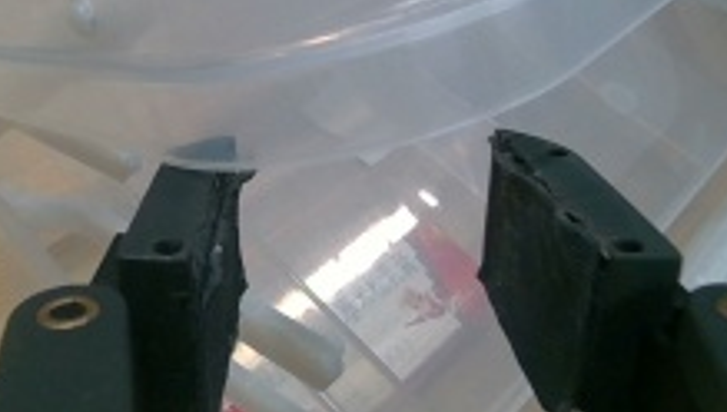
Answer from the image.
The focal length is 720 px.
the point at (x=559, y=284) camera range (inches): 3.2
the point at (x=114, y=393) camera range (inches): 2.3
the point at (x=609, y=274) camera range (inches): 2.9
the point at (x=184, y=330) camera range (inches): 2.9
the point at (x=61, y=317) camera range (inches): 2.7
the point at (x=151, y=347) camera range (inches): 2.9
